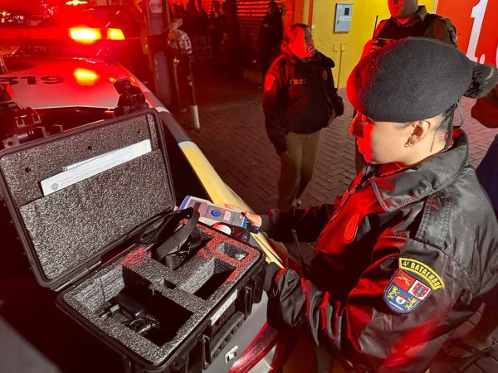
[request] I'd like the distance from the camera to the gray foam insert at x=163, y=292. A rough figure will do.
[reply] 972 mm
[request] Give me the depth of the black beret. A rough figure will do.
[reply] 917 mm
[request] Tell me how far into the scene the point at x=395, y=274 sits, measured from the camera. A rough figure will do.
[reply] 896 mm
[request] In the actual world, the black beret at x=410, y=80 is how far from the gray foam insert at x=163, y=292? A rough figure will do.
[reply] 697 mm
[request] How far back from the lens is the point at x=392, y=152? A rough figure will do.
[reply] 994 mm
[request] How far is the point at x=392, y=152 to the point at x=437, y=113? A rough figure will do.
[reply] 126 mm
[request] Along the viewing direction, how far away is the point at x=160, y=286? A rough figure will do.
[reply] 985 mm
